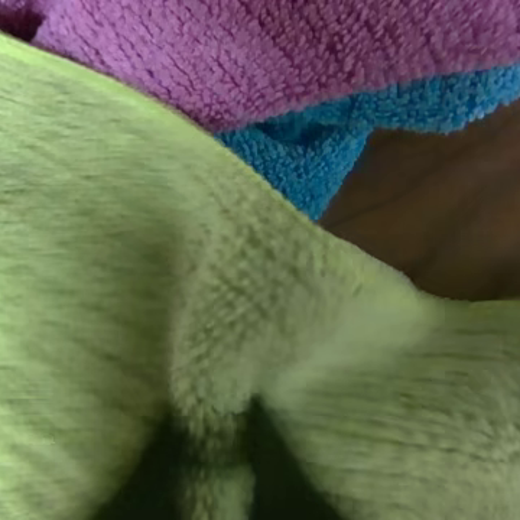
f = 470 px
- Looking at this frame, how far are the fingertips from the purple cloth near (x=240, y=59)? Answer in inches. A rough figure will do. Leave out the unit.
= 3
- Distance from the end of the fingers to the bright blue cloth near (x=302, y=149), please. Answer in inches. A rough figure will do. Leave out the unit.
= 3
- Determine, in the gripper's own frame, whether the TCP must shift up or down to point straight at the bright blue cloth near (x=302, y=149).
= up
